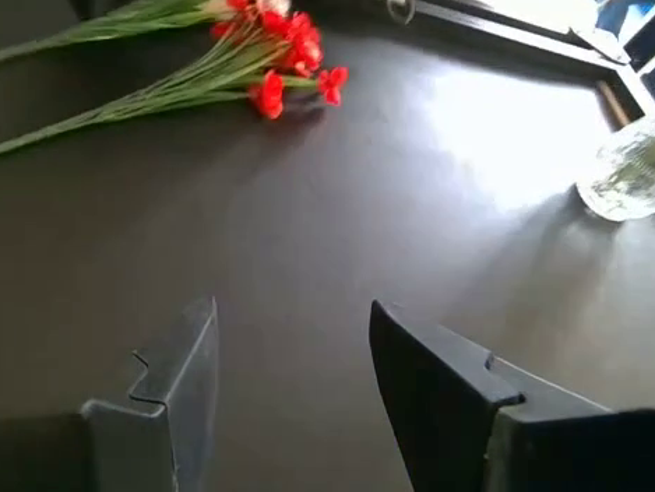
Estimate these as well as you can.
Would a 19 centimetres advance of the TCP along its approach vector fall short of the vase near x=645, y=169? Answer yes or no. Yes
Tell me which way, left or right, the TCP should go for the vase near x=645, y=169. Right
